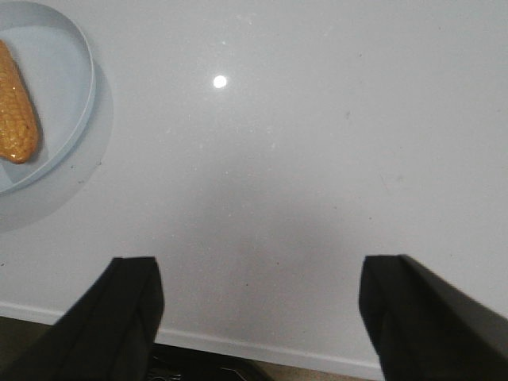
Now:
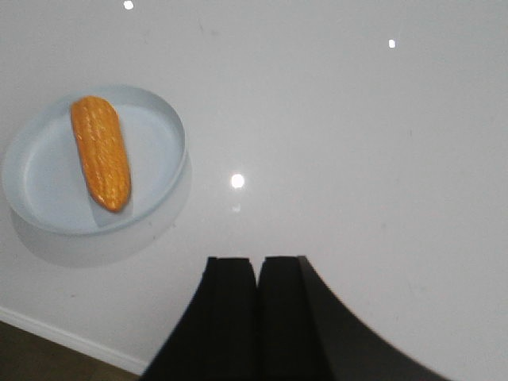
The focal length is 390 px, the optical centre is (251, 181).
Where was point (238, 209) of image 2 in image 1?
[173, 130]
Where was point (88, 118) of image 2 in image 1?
out of view
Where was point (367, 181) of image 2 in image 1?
[322, 62]
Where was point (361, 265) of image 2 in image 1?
[324, 166]
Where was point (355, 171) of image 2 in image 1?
[307, 52]
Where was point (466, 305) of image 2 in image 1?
[449, 188]
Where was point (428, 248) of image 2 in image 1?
[401, 130]
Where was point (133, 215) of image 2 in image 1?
[50, 161]
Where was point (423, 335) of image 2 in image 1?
[402, 232]
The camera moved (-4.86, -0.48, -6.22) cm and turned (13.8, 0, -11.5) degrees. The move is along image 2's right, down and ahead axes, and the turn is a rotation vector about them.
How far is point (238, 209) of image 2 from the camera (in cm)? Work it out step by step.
In image 1: (173, 130)
Lens distortion: small
Without the rotation = (173, 130) rotated by (-13.8, 0, 11.5) degrees = (176, 209)
Shift in x = 176 - 238 = -62 px
Pixels from centre = 176 - 251 = -75 px
Depth = (focal length * move right - pixels from centre * move ahead) / shift = (390 * (-4.86) - (-75) * (-6.22)) / (-62) = (-1895.4 - 466.5) / (-62) = -2361.9 / (-62) = 38.1 cm
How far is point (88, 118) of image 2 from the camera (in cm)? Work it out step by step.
In image 1: out of view, so can't triangulate
Depth ≈ 39.7 cm
